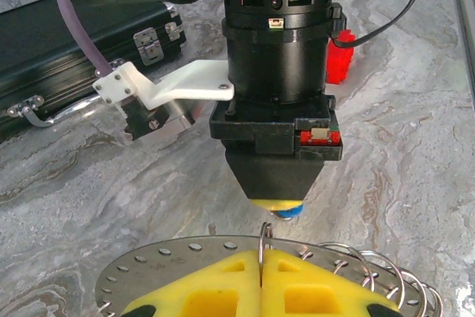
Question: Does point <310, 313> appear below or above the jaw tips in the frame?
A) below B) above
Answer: A)

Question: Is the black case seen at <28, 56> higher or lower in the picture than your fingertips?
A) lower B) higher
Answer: B)

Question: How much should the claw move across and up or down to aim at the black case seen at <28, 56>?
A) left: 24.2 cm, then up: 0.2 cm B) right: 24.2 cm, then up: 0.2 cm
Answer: A)

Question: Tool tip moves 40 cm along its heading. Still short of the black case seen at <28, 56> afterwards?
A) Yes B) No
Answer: B)

